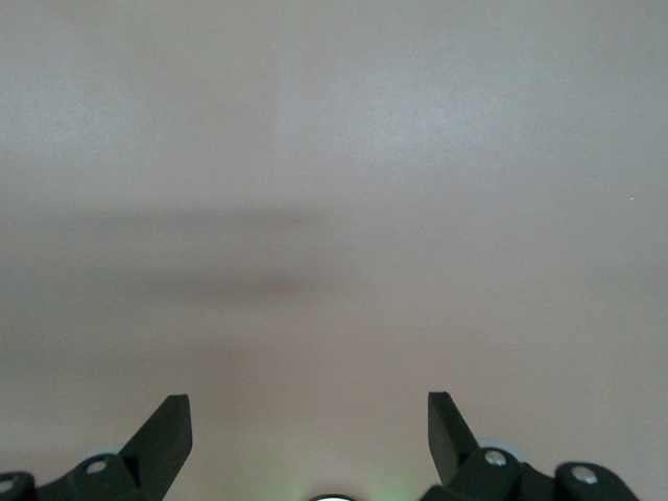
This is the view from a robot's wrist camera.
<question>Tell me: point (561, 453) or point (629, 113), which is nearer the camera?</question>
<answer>It looks like point (629, 113) is nearer.</answer>
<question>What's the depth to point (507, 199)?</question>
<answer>About 56.6 centimeters.</answer>
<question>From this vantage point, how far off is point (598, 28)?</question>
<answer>Depth: 51.5 centimeters.</answer>
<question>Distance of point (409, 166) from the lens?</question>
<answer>Roughly 55.9 centimeters from the viewpoint.</answer>
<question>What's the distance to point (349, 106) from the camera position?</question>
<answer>That's 54.3 centimeters.</answer>
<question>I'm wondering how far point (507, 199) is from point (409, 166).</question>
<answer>14.7 centimeters or so.</answer>
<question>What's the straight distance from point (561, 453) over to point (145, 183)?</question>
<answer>Approximately 77.0 centimeters.</answer>
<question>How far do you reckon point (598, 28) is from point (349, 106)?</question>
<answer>Straight line: 33.5 centimeters.</answer>
